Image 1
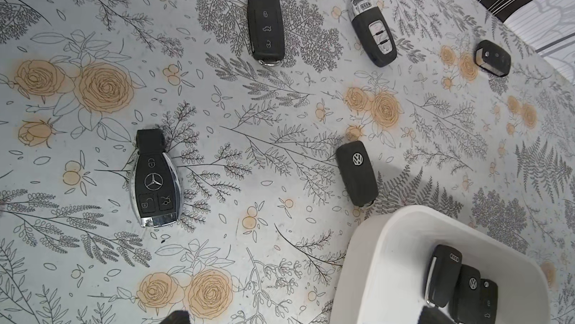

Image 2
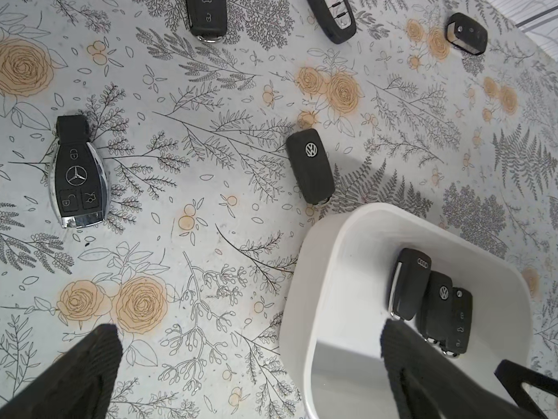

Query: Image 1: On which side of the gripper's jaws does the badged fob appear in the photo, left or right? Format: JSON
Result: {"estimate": "right"}
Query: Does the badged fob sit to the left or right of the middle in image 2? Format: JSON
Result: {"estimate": "right"}
